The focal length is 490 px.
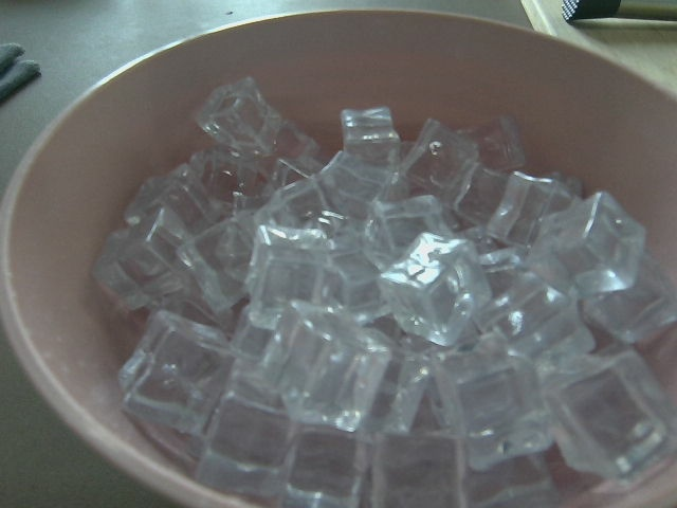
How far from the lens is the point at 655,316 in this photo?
14.4cm

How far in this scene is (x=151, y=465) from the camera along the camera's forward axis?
0.081 metres

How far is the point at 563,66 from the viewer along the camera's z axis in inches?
7.30

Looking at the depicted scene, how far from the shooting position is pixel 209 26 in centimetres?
42.6

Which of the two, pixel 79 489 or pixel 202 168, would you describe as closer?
pixel 79 489

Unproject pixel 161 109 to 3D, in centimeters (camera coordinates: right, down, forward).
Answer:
(-7.2, -5.9, 19.9)

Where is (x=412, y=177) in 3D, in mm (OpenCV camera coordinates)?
(31, -33, 207)

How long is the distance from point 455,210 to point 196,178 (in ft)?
0.346

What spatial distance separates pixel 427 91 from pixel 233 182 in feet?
0.309

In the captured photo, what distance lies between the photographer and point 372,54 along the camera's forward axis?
0.216 meters

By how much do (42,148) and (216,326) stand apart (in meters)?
0.076

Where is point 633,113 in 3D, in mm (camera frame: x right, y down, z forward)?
(103, -50, 171)

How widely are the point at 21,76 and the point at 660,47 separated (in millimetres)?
479

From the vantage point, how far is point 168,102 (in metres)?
0.200

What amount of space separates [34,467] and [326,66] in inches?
7.72

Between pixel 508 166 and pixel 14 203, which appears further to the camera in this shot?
pixel 508 166

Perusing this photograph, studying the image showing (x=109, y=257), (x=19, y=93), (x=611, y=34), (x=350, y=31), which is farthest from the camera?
(x=611, y=34)

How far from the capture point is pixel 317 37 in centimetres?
21.5

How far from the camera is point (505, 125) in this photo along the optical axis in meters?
0.202

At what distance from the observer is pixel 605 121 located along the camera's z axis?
181 mm

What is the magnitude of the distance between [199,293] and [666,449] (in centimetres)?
14.1

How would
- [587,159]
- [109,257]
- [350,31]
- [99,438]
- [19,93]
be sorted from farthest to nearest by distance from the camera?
1. [19,93]
2. [350,31]
3. [587,159]
4. [109,257]
5. [99,438]
